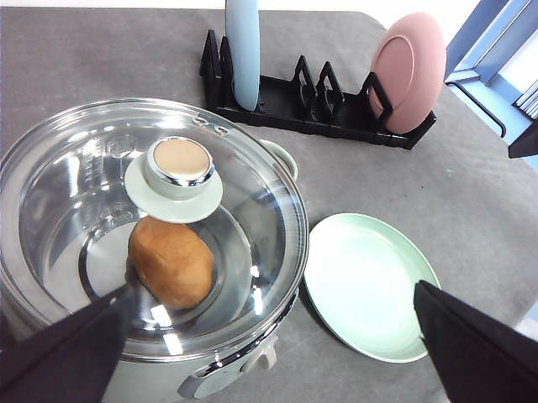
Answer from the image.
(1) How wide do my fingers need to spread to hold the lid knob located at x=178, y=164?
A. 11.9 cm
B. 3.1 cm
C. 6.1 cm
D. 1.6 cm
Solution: C
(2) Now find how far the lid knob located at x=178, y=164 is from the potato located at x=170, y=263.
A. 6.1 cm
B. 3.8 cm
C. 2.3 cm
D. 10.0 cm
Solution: D
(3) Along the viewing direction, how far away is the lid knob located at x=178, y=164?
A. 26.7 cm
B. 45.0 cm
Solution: A
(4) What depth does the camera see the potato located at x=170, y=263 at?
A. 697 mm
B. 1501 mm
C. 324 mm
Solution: C
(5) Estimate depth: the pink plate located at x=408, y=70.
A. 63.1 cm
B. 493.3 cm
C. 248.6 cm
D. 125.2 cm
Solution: A
